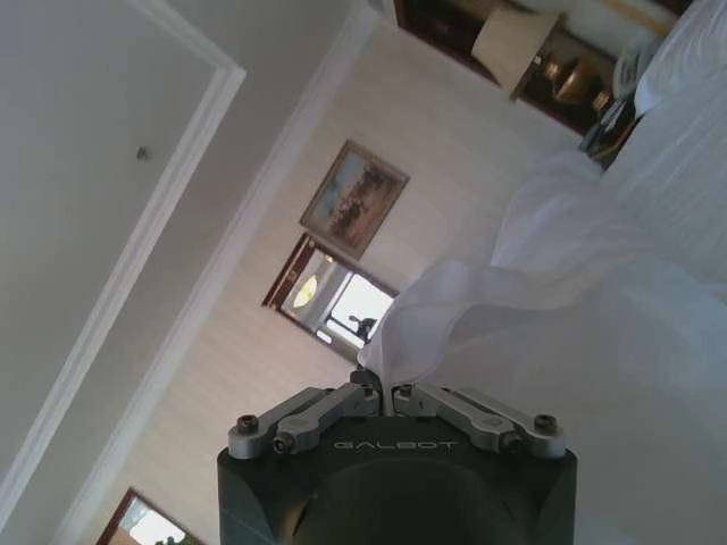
Query: Camera distance of point (83, 437)?
Result: 3.65m
Query: Is point (249, 187) nearer to the point the photo was taken from than point (668, 172)?
Result: No
Query: Distance from point (453, 101) to point (479, 158)?
Result: 0.49m
Query: Are the camera and point (197, 232) less than 7m apart?
Result: Yes
Query: Point (453, 101) — depth?
Result: 3.48m
Query: Point (225, 260) is how far from the camera?
Result: 3.90m
Query: Estimate the distance from the camera to point (479, 158).
Result: 3.48m
Query: How far are point (668, 172) and point (83, 437) from each other?
Result: 4.28m
